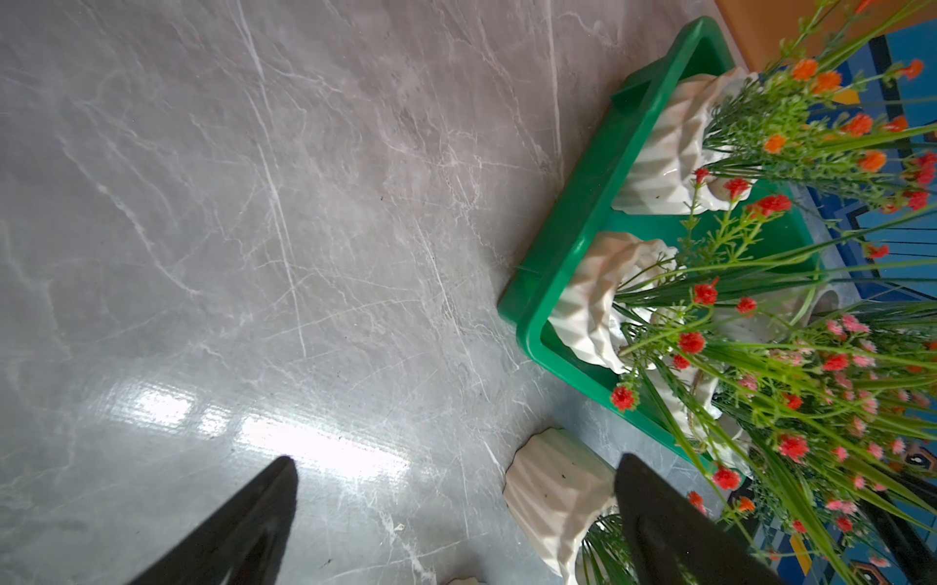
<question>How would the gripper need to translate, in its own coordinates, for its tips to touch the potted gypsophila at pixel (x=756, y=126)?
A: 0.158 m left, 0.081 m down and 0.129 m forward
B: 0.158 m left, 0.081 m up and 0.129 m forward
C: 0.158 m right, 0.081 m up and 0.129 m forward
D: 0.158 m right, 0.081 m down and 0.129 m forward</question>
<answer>C</answer>
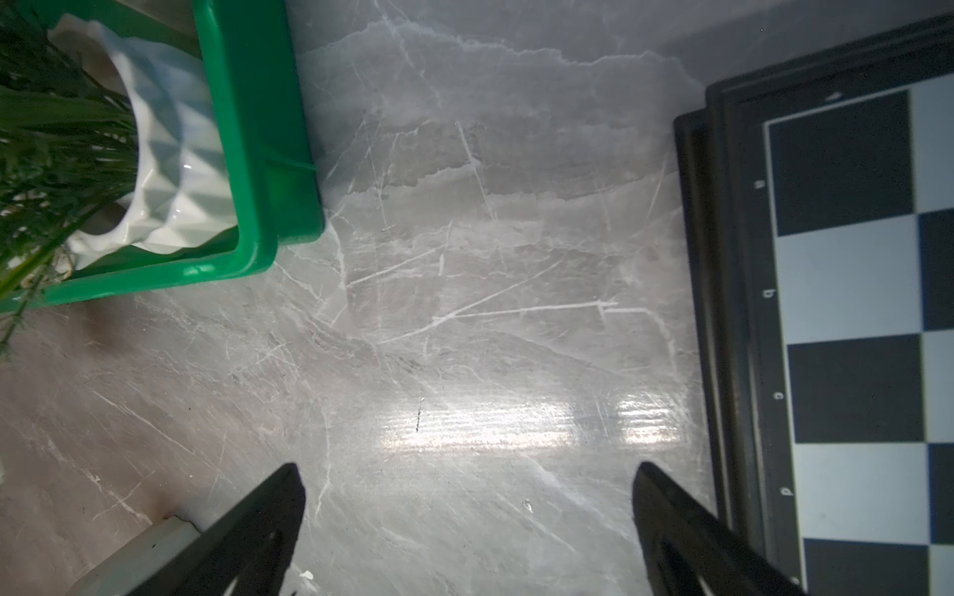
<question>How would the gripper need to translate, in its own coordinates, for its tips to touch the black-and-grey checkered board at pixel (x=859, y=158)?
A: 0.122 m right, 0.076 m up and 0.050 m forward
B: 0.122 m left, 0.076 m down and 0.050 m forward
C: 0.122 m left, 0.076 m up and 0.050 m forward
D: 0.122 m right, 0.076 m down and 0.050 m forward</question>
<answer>A</answer>
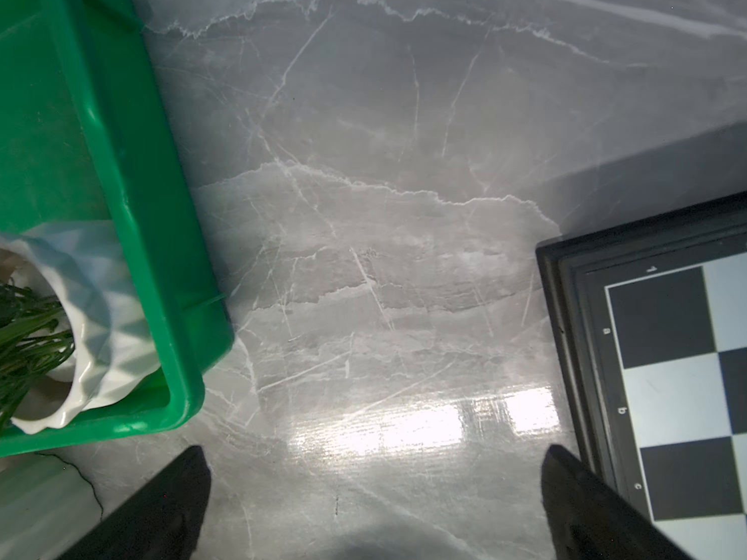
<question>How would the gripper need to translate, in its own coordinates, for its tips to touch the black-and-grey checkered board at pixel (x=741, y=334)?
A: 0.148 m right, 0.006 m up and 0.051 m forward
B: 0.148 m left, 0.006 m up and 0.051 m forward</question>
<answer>A</answer>
